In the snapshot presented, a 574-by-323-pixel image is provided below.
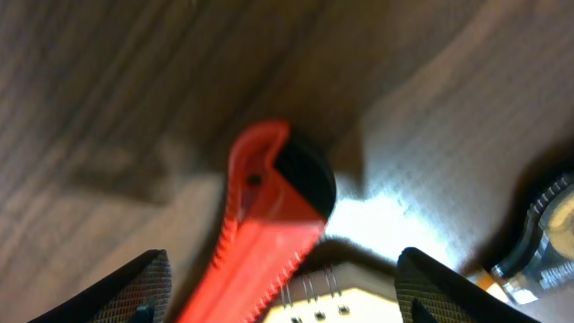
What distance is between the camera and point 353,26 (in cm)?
9.6

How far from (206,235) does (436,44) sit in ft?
0.334

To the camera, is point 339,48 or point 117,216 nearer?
point 339,48

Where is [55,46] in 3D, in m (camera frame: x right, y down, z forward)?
(-0.072, -0.036, 0.098)

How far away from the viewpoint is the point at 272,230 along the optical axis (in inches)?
4.00

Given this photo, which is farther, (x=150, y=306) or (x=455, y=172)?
(x=455, y=172)

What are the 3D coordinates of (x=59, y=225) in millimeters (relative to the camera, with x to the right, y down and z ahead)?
(-86, 24, 120)

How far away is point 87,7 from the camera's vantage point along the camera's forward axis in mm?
94

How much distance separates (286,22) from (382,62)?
3.2cm

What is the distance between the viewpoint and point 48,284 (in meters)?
0.129

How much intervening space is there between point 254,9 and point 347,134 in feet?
0.159

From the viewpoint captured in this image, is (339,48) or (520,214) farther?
(520,214)

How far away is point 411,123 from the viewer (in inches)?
4.22

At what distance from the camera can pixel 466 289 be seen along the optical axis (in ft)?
0.234

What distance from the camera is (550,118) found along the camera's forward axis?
0.107 m

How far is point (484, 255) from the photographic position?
0.125 m

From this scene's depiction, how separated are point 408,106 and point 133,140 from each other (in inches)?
3.63

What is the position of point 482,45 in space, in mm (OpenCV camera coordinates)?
(60, -36, 99)

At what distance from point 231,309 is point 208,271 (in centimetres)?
1.6

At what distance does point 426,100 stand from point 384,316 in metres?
0.075

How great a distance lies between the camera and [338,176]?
0.113 m
